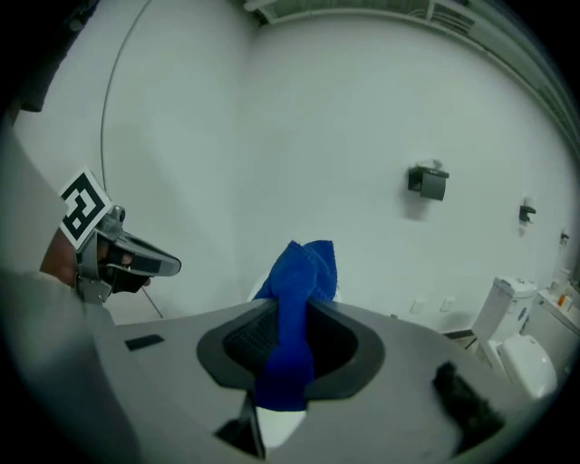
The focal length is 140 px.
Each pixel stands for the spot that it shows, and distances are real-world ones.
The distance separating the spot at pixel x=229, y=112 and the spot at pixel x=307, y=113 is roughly 0.498 meters.
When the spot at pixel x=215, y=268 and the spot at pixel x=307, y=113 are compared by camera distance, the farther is the spot at pixel x=215, y=268.
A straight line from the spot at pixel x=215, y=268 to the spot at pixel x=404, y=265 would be 1.134 meters long.
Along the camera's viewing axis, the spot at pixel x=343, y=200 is 0.665 meters out.
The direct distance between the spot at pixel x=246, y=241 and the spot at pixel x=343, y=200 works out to 0.667 meters.
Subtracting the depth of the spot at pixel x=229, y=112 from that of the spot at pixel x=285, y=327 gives -0.579 meters.
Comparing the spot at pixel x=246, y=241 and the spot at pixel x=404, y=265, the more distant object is the spot at pixel x=246, y=241.
